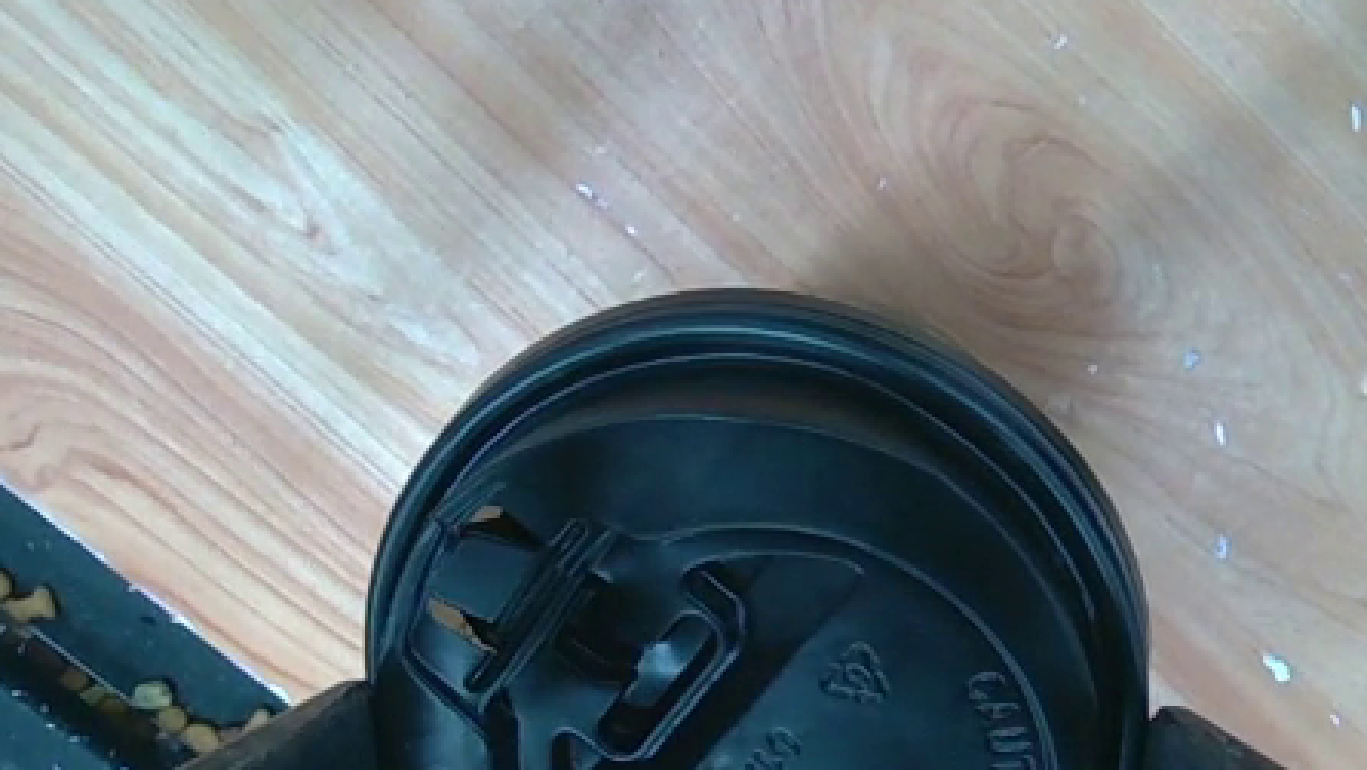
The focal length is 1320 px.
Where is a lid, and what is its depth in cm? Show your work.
Position in the image: (758, 596)
Endpoints: (372, 671), (1144, 671)
Span in pixels = 1144 - 372 = 772 px
Actual span ~ 8.2 cm
Distance = focal length * actual span / span in pixels = 1320 * 8.2 / 772 = 14.0 cm
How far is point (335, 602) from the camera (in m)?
0.25
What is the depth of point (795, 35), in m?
0.21
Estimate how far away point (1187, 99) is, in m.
0.21
